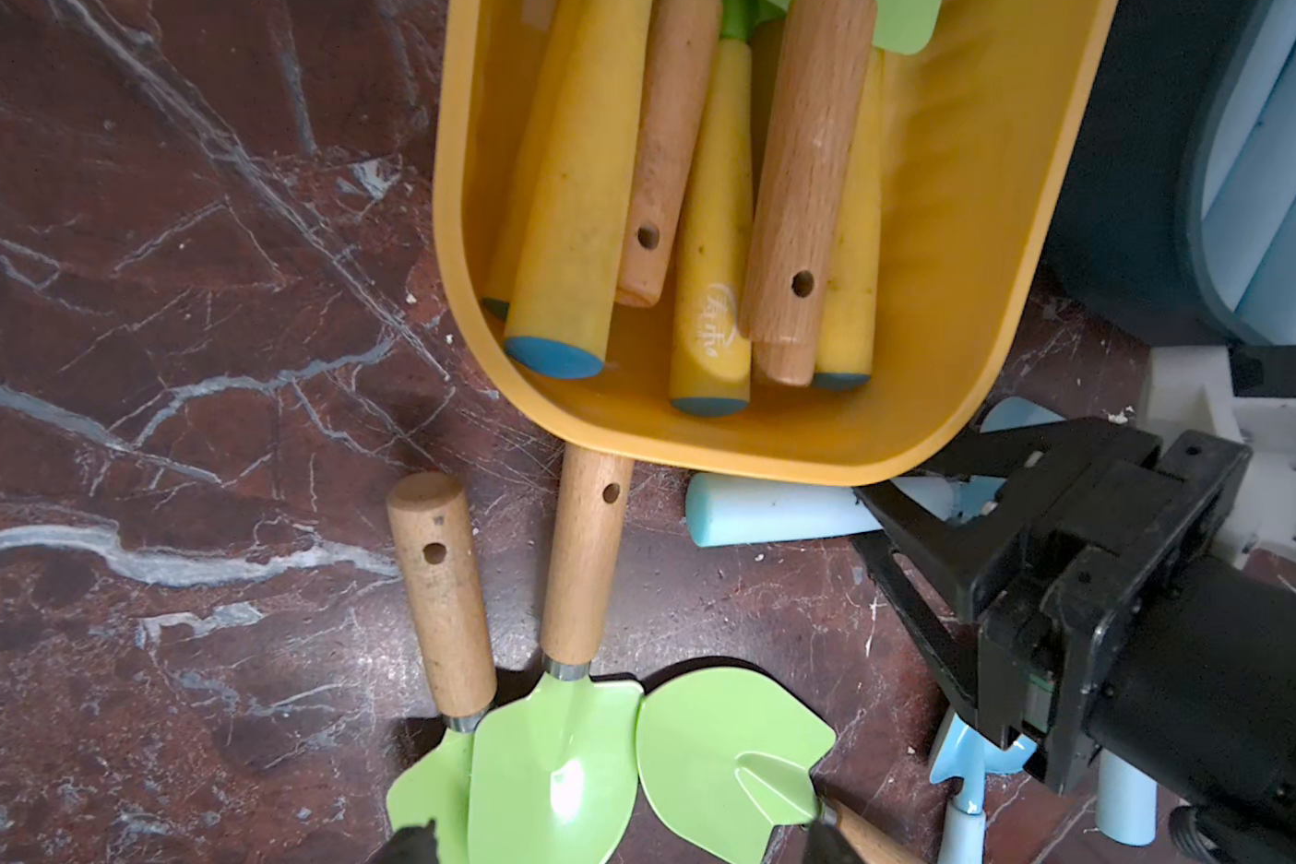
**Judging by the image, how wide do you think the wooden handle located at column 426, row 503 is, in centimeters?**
about 2.2cm

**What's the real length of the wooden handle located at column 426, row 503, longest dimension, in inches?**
about 3.2in

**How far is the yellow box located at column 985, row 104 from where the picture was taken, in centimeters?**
about 19.3cm

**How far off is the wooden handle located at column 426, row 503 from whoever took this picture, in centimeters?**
about 17.8cm

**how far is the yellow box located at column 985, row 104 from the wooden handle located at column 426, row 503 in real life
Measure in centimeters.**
about 20.6cm

